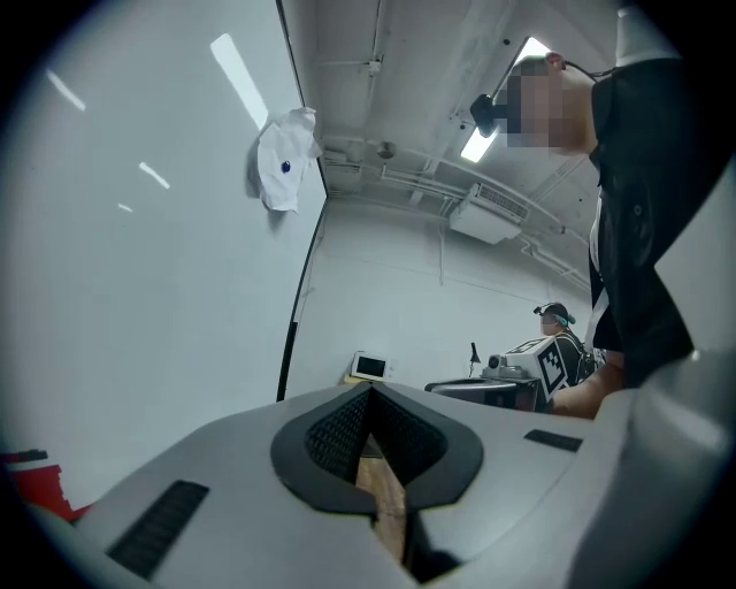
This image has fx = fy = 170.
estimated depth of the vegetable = Not in this picture
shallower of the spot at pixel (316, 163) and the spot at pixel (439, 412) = The spot at pixel (439, 412)
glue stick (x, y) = No glue stick in view
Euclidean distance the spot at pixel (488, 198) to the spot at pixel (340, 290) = 2.1 m
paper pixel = (276, 185)
